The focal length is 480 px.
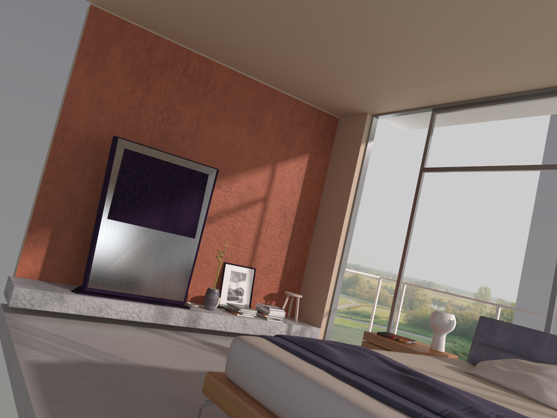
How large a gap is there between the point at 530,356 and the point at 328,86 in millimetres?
3597

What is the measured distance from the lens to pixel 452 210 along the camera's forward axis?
2273cm

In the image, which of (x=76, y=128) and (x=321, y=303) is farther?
(x=321, y=303)

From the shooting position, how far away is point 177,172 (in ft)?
17.0

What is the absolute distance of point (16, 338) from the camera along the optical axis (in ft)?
12.1

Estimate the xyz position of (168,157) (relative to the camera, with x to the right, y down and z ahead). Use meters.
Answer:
(-1.17, -0.55, 5.14)

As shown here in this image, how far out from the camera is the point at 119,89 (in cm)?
521

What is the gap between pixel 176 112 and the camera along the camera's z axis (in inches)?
219

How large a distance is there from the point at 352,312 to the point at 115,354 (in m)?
19.7

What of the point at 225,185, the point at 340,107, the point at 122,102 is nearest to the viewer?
the point at 122,102

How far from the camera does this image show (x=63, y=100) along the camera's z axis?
4916 millimetres

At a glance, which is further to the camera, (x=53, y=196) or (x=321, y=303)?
(x=321, y=303)

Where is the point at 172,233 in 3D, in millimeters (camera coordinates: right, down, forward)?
(-1130, 264, 5152)

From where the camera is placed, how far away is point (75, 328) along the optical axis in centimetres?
440

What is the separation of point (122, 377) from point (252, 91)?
3.90 m

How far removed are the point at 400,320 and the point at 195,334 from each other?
18665 mm

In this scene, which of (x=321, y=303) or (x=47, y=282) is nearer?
(x=47, y=282)

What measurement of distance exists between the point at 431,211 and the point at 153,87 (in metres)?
19.5

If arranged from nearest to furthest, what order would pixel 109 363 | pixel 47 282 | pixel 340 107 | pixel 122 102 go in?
1. pixel 109 363
2. pixel 47 282
3. pixel 122 102
4. pixel 340 107

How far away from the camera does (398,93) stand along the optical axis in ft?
18.0

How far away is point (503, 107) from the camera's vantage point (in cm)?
522

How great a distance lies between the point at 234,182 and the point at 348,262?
1755 centimetres

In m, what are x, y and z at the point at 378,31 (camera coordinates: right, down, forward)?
(0.87, -1.55, 4.21)
